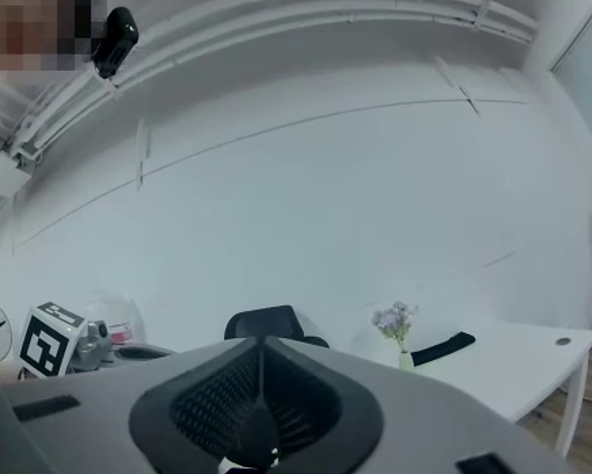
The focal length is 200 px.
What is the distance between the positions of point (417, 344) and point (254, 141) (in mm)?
1353

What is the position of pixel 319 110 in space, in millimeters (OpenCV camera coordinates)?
(160, -756, 1132)

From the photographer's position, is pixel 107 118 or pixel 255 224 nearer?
pixel 255 224

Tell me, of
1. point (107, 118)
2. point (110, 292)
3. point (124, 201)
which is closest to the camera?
point (110, 292)

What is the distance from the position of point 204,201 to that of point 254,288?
55.4 centimetres

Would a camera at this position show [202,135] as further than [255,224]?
Yes

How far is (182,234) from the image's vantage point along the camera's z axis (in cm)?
101.7

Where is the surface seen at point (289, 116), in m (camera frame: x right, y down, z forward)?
(-0.020, -0.727, 1.136)

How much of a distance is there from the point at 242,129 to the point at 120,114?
1328 millimetres

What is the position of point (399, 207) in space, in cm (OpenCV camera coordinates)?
(51.9, -14.8, 98.6)

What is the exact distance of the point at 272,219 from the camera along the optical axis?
100.8 centimetres

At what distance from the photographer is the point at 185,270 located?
0.97 m

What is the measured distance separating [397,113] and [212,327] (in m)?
1.60

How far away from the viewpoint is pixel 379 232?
3.174ft

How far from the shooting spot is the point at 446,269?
2.993 ft

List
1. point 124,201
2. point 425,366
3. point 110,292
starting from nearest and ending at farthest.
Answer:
1. point 425,366
2. point 110,292
3. point 124,201

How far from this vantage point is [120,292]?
893 millimetres

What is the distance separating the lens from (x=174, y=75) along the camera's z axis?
1.32 metres

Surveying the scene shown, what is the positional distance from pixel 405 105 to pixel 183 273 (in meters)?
1.65

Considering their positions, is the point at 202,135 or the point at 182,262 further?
the point at 202,135

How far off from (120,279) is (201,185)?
0.79 meters

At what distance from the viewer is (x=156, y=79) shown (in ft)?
4.38

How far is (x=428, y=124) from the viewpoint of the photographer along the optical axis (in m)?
1.08
